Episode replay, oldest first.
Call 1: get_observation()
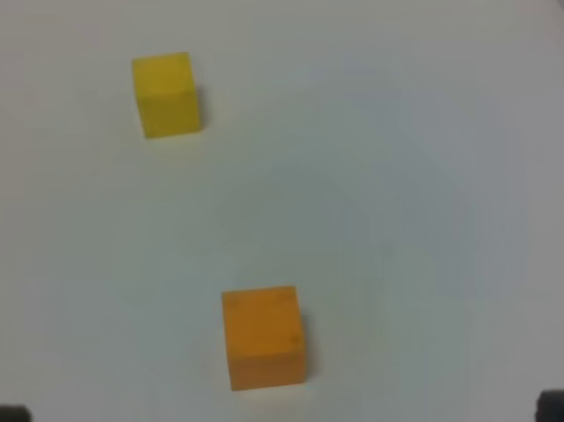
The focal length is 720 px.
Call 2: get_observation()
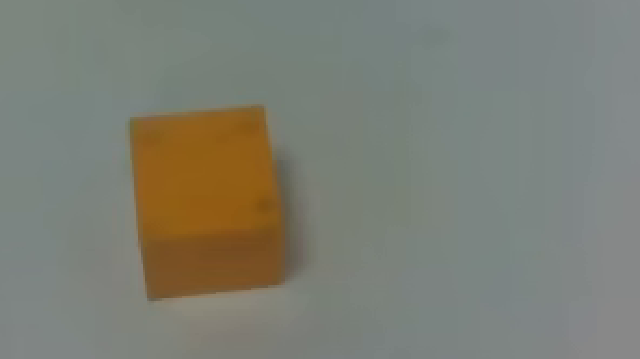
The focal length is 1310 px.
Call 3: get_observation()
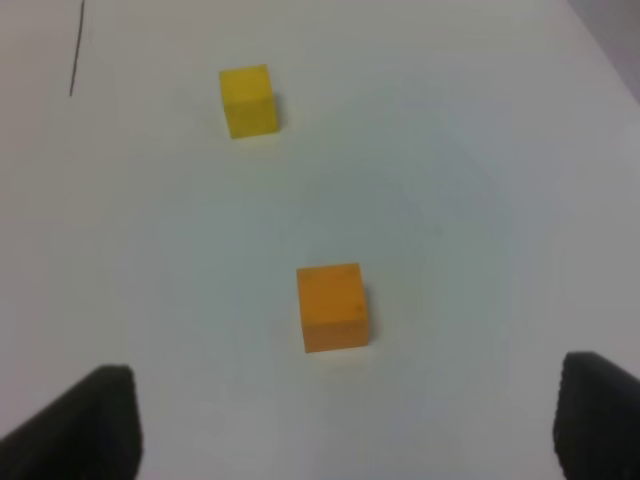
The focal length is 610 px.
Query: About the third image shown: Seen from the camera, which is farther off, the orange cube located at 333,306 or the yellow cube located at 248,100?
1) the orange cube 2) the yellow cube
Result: 2)
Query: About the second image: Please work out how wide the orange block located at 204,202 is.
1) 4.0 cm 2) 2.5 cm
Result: 1)
